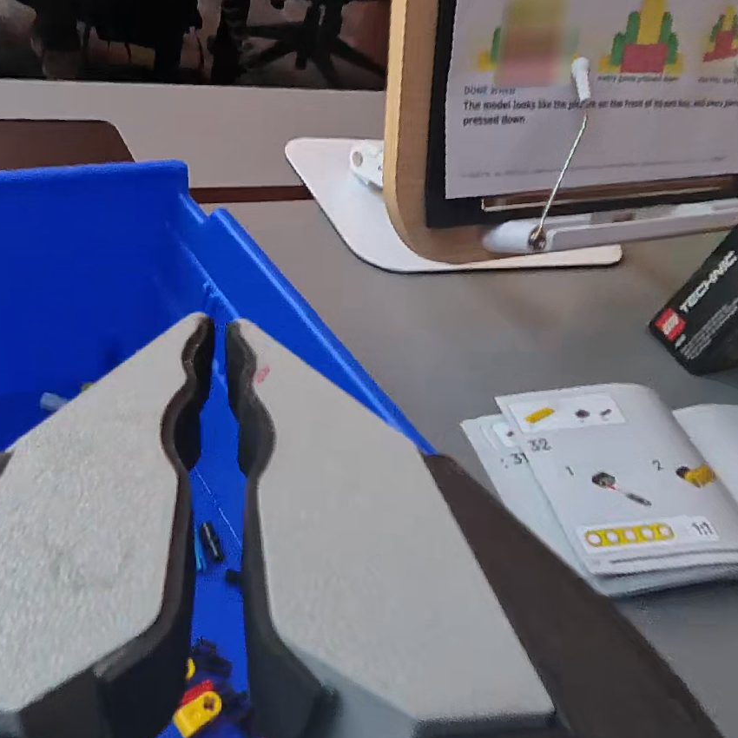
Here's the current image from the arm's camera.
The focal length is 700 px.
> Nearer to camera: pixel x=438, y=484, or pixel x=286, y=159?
pixel x=438, y=484
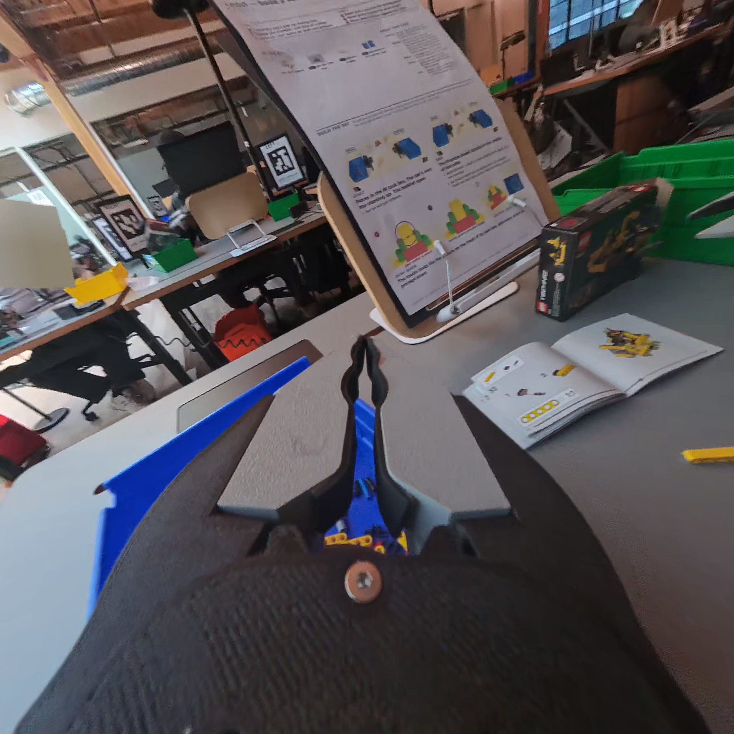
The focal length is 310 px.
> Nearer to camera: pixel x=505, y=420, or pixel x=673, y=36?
pixel x=505, y=420
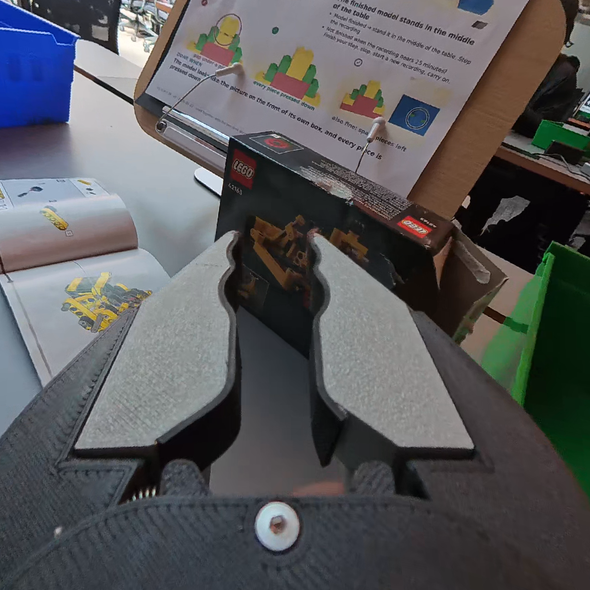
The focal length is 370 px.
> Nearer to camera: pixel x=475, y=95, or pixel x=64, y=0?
pixel x=475, y=95
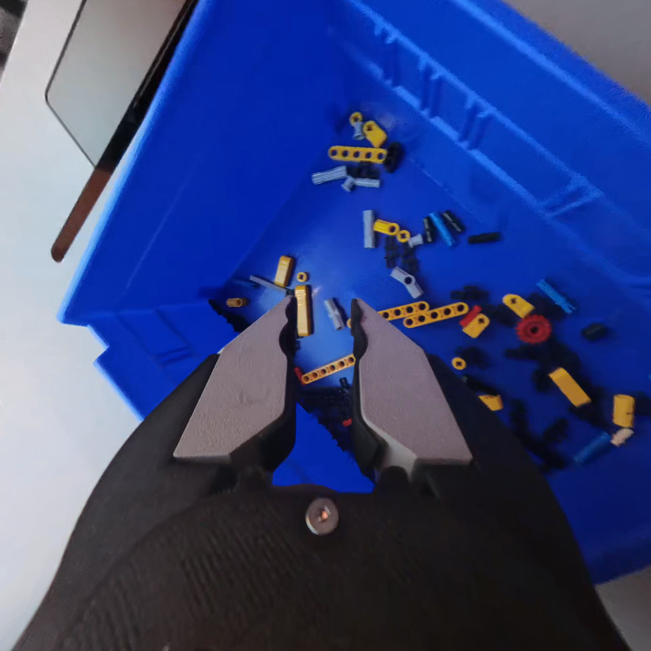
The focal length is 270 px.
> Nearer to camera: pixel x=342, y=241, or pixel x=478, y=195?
pixel x=478, y=195
